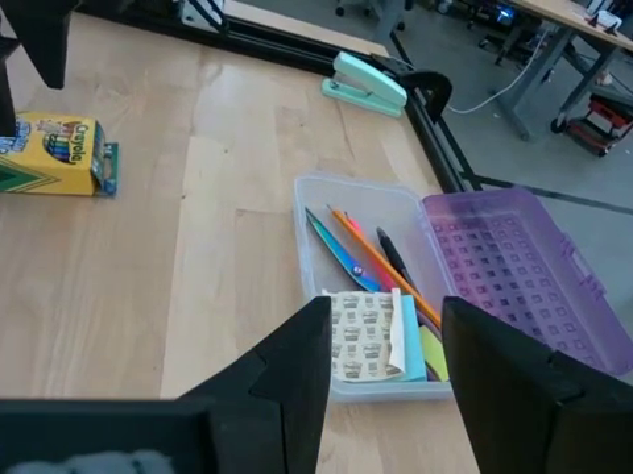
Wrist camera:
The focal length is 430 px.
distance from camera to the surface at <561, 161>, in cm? roughly 269.2 cm
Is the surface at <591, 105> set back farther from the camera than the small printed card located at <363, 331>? yes
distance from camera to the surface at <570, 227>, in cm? roughly 216.9 cm
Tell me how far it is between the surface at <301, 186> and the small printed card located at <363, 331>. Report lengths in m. roughly 0.147 m
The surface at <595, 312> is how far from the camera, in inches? roughly 14.3 in
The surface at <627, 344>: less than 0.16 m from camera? no
